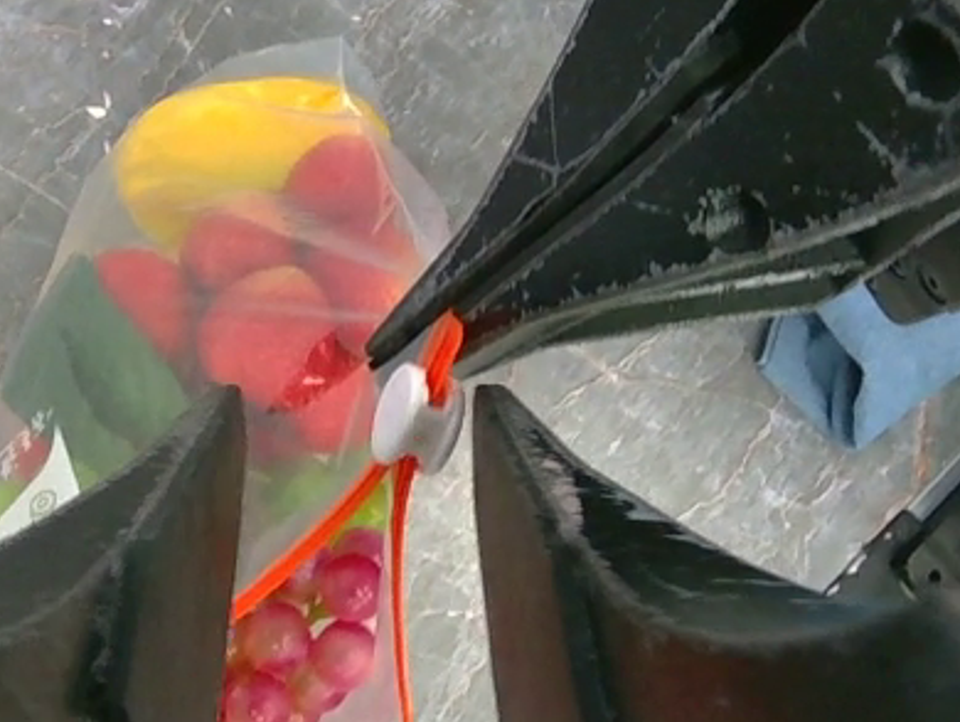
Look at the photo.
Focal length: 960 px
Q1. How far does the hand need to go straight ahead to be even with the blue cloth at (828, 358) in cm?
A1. 16.9

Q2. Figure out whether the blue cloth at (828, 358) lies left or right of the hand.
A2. right

